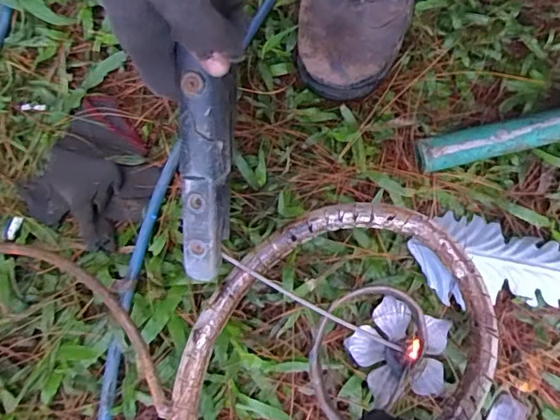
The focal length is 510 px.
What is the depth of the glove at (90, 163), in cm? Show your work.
Endpoints: (113, 100), (30, 217)
Actual size ~ 13.5 cm
Apparent size = sqrt((113 - 30)**2 + (217 - 100)**2) = 143 px
Distance = focal length * actual size / apparent size = 510 * 13.5 / 143 = 48.1 cm
